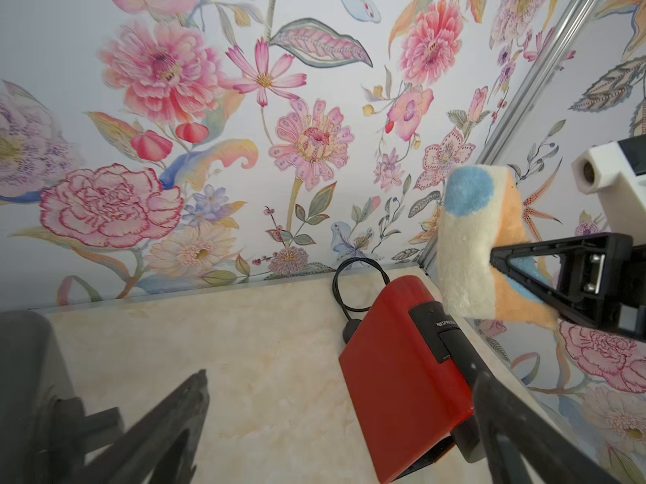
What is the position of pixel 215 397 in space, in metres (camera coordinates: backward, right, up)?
(-0.393, -0.147, -0.202)

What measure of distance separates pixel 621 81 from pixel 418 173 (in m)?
0.394

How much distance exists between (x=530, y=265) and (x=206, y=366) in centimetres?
43.1

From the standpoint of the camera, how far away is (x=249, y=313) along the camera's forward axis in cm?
51.4

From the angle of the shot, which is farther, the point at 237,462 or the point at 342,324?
the point at 342,324

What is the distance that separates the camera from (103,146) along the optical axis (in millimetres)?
350

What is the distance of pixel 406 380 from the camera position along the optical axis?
33.8 centimetres

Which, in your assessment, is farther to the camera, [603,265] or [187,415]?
[603,265]

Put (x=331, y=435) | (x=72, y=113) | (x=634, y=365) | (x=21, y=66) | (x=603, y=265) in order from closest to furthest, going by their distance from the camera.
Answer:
(x=603, y=265) → (x=21, y=66) → (x=72, y=113) → (x=331, y=435) → (x=634, y=365)

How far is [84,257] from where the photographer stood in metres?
0.424

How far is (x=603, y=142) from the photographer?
0.490m

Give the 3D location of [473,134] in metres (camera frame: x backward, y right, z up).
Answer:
(-0.617, 0.361, 0.241)

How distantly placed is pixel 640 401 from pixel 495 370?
234 mm

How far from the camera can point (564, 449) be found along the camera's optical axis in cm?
6.1

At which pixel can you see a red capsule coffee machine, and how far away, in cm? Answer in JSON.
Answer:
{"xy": [399, 378], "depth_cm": 35.0}

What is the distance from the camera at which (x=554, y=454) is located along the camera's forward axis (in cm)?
6.1

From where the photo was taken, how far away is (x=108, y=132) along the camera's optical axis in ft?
1.129

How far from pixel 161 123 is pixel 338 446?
47.1 cm
